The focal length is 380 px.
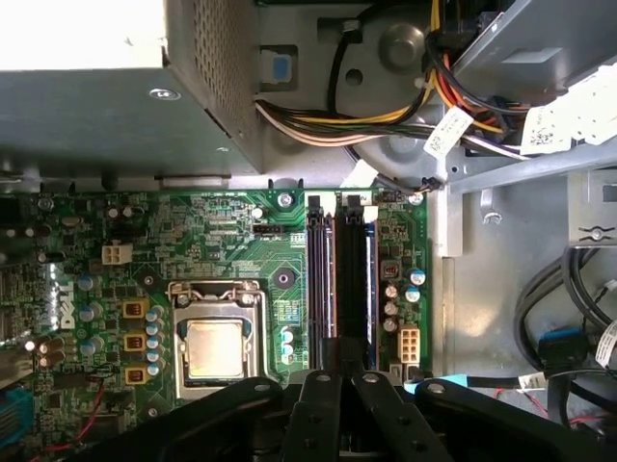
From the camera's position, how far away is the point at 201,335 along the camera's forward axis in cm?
20.7

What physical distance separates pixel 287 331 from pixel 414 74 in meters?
0.164

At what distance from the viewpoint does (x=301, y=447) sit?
76 millimetres

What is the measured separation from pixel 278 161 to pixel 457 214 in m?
0.107

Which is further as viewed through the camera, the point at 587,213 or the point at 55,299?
the point at 55,299

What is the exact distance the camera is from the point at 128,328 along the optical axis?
0.691 feet

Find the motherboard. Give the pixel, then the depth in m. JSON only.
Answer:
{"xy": [221, 231], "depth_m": 0.210}

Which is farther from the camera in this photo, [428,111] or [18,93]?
[428,111]

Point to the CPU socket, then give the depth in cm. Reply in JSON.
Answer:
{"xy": [213, 346], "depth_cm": 20.7}

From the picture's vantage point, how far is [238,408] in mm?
94

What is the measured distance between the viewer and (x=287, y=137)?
219mm

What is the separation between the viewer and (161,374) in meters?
0.210

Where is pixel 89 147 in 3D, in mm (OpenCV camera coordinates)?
(-79, -32, 136)

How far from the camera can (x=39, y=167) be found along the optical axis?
17.8cm

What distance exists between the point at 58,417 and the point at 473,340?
9.66 inches

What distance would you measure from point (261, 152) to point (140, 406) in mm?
158

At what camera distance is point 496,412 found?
0.303 feet

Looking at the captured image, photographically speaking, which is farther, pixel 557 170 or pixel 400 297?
pixel 400 297

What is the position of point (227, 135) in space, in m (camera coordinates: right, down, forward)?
(-0.027, -0.032, 0.123)
